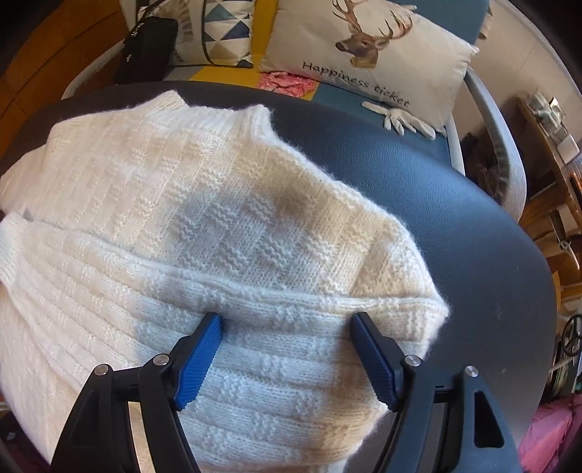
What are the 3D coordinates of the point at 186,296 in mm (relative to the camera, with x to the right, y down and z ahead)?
(-57, 24, 118)

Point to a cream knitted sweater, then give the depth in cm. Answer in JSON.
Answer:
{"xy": [204, 226], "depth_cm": 13.2}

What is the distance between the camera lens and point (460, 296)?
13.7 cm

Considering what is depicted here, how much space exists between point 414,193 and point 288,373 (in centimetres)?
16.2

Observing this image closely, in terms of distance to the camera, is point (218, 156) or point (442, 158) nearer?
point (218, 156)

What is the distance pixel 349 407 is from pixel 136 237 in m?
0.171

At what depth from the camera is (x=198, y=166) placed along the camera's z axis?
143 mm

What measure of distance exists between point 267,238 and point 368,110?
0.507 meters

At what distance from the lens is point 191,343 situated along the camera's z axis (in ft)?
0.272

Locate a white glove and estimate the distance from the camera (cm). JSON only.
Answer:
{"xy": [404, 118], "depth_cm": 41.9}

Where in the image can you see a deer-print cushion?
(367, 47)

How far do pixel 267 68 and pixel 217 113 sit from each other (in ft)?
1.573

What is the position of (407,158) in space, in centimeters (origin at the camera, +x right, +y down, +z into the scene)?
(11.0, -8.7, 16.9)

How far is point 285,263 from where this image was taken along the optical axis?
0.402 ft

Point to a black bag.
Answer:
(145, 47)

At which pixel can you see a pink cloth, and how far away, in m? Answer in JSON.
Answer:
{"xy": [287, 82], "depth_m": 0.439}

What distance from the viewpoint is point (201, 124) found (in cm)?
15.1

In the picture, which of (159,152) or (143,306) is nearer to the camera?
(143,306)

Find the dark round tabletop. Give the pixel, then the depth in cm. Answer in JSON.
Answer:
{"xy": [454, 203], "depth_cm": 16.0}

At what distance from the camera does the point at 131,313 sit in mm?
115

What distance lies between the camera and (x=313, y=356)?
10.9 cm

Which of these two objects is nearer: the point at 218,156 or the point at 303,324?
the point at 303,324

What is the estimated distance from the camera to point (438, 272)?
14.0 cm
